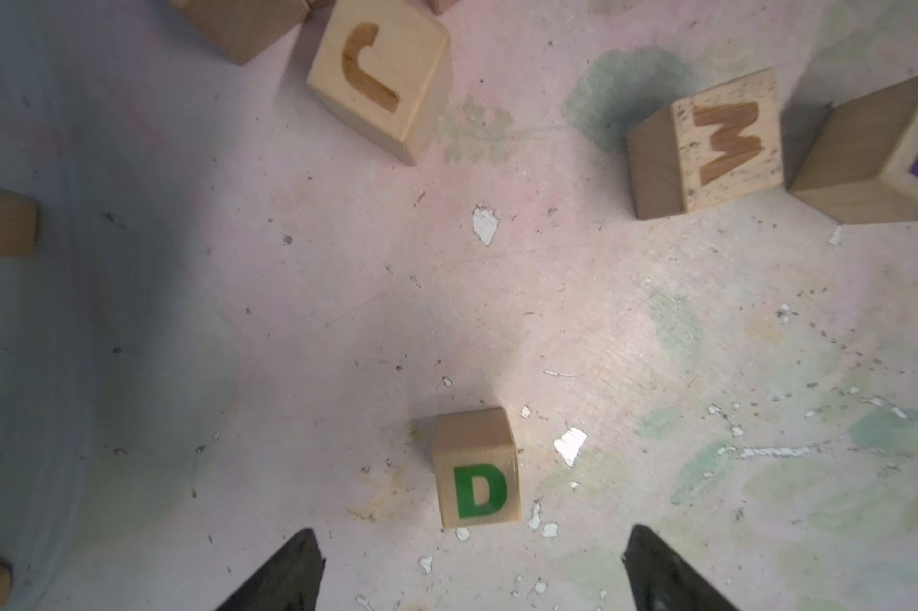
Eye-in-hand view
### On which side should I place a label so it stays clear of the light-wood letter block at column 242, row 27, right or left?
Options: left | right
right

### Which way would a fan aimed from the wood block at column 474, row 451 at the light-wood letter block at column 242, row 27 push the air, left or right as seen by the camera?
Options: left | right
left

